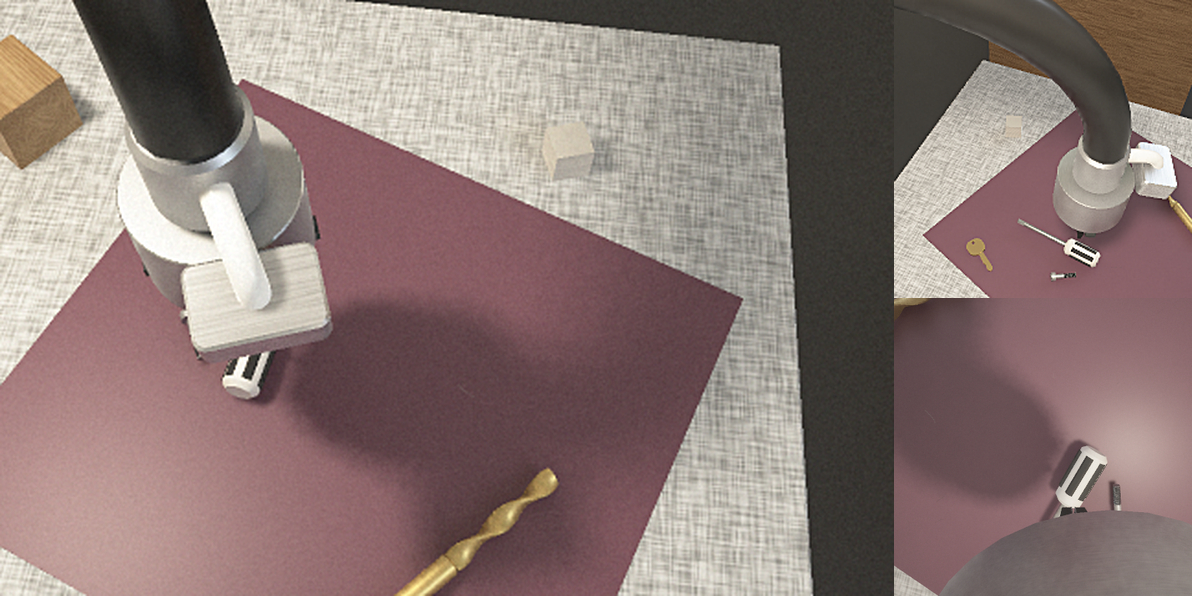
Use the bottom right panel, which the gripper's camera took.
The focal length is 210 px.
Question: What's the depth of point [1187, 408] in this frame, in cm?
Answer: It's about 15.0cm away.

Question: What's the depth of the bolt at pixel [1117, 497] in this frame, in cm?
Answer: The camera is 16.1cm from the bolt at pixel [1117, 497].

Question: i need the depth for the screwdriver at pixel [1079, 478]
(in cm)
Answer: It's about 14.5cm away.

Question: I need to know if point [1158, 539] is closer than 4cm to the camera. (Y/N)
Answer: Y

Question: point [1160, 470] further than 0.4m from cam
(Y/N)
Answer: N

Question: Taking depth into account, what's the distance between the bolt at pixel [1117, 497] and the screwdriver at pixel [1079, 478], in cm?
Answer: About 4.0cm, straight-line.

